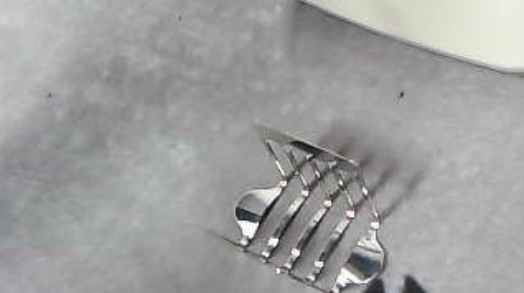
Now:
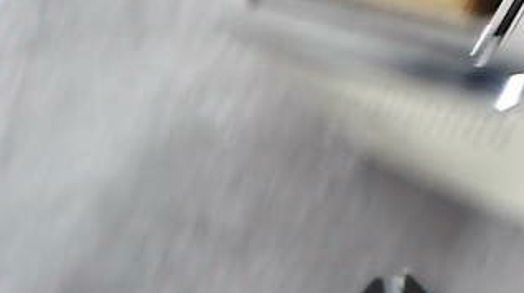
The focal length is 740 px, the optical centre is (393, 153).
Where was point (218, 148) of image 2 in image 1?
[137, 0]
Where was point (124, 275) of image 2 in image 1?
[32, 116]
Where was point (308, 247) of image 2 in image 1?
[232, 87]
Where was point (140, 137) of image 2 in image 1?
out of view
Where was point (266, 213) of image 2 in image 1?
[188, 57]
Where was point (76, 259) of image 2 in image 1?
out of view
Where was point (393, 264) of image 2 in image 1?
[316, 99]
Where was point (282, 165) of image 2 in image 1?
[205, 15]
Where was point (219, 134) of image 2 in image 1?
out of view
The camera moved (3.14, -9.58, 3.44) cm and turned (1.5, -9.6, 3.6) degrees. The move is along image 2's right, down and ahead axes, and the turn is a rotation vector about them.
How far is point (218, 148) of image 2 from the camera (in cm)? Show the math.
Match in image 1: (137, 0)
Lens distortion: small
With the camera's turn undone = (137, 0) rotated by (-1.5, 9.6, -3.6) degrees = (262, 38)
Disparity in y = 38 - 148 = -110 px
Pixels from centre = 38 - 153 = -115 px
Depth = (focal length * move down - pixels from centre * move ahead) / disparity = (740 * (-9.58) - (-115) * 3.44) / (-110) = (-7089.2 - (-395.6)) / (-110) = -6693.6 / (-110) = 60.9 cm
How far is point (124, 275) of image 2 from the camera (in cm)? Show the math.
Match in image 1: (32, 116)
Lens distortion: small
With the camera's turn undone = (32, 116) rotated by (-1.5, 9.6, -3.6) degrees = (174, 155)
Disparity in y = 155 - 275 = -120 px
Pixels from centre = 155 - 153 = 2 px
Depth = (focal length * move down - pixels from centre * move ahead) / disparity = (740 * (-9.58) - 2 * 3.44) / (-120) = (-7089.2 - 6.88) / (-120) = -7096.08 / (-120) = 59.1 cm
